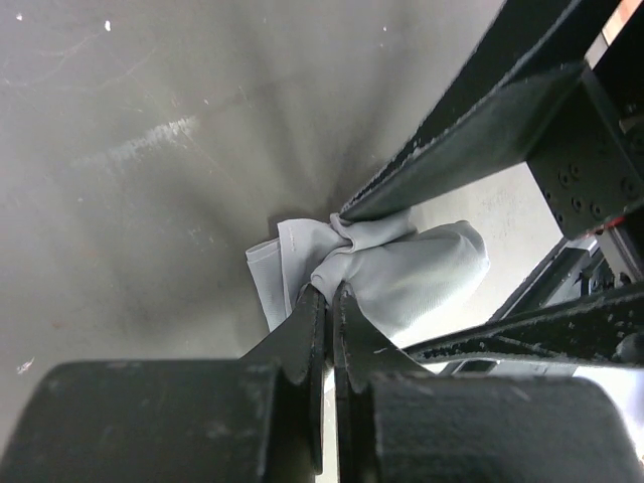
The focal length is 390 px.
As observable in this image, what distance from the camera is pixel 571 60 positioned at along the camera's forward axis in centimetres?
10.2

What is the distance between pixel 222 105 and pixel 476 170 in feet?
0.31

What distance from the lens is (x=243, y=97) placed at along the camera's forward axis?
0.414 feet

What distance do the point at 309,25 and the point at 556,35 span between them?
8.0cm

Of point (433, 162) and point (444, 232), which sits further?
point (444, 232)

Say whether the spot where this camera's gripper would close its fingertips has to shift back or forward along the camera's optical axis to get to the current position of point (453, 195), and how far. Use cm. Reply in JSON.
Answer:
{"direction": "forward", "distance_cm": 5.8}

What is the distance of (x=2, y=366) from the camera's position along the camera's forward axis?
0.332 ft

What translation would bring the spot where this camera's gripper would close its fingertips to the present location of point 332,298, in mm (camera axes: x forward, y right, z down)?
(-23, 1, -1)

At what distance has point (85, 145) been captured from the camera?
0.10 metres

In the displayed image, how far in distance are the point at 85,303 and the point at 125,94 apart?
59 millimetres

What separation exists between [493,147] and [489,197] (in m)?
0.10

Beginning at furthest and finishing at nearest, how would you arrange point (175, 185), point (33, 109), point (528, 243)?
point (528, 243) → point (175, 185) → point (33, 109)

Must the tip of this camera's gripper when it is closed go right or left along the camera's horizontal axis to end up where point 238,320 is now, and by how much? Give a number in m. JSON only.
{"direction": "left", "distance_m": 0.033}

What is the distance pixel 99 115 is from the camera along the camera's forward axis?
0.10 metres

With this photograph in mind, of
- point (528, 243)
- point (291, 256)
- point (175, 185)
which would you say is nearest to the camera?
point (175, 185)

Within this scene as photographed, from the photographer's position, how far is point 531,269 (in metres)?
0.29

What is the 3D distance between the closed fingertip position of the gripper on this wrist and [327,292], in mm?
18

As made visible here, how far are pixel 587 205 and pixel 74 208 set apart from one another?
157mm

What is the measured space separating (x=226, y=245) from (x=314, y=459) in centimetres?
7.9

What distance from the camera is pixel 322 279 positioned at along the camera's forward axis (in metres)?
0.14

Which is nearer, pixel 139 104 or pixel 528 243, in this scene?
pixel 139 104

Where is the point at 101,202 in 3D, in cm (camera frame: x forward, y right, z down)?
(10.7, -6.2, -1.1)

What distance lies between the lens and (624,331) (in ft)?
0.29

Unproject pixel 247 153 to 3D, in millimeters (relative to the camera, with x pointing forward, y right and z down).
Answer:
(131, -27, -30)

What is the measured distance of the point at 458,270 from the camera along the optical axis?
0.16 meters

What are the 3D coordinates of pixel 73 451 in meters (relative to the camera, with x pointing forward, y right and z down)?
(0.030, -0.020, 0.016)
